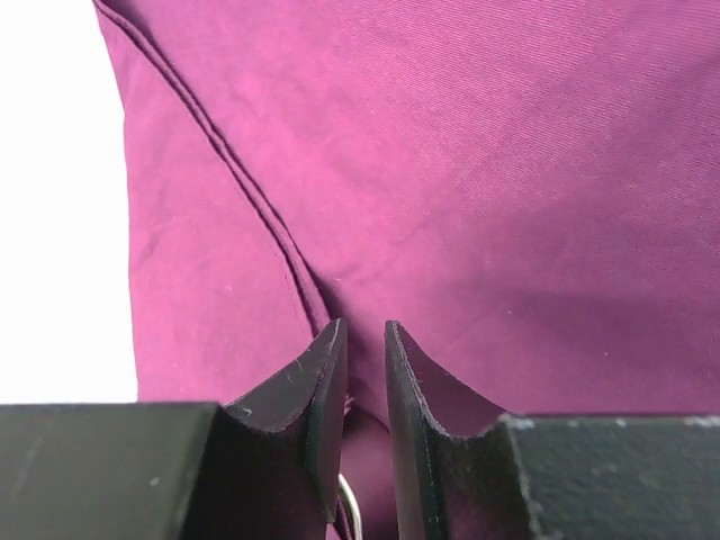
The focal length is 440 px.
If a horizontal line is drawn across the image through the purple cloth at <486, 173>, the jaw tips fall below it.
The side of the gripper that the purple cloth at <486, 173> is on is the right.
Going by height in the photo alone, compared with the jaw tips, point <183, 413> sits lower.
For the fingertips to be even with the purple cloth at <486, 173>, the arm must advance 0.051 meters.
